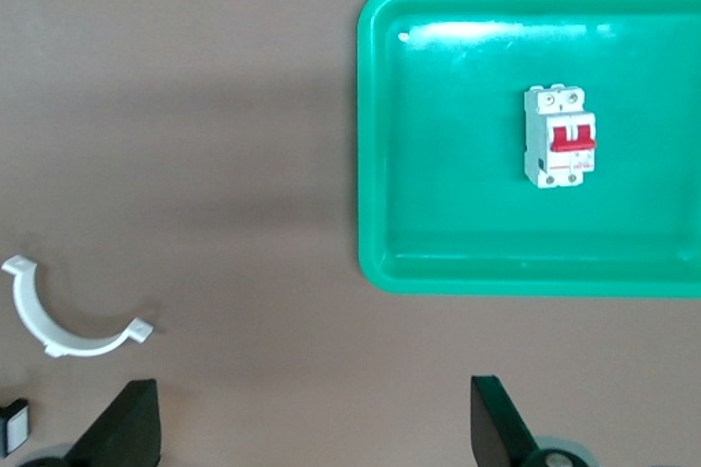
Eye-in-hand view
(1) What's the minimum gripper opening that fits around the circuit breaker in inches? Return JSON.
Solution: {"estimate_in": 2.2}
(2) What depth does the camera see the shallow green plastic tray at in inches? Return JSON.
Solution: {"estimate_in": 17.1}
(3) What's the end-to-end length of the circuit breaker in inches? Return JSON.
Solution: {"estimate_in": 3.1}
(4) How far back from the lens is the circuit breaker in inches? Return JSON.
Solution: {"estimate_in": 15.5}
